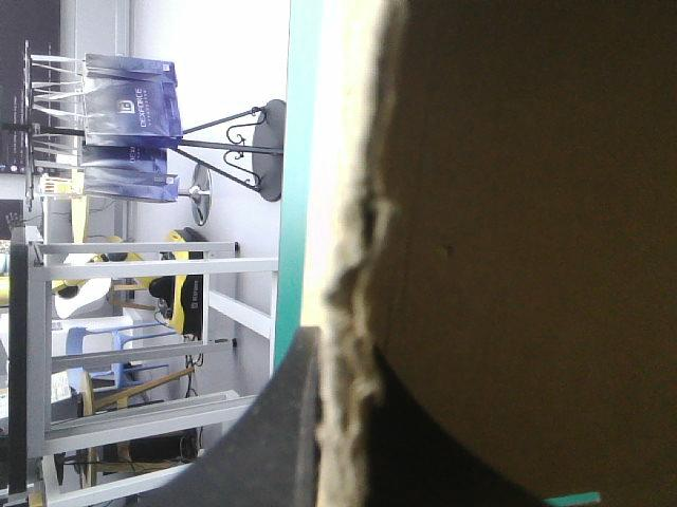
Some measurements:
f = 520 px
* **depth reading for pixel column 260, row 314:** 2.39 metres
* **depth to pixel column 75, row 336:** 3.31 metres
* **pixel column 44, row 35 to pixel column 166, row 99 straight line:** 2.71 metres
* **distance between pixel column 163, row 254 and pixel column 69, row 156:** 0.95 metres
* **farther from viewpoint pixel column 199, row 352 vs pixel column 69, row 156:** Pixel column 199, row 352
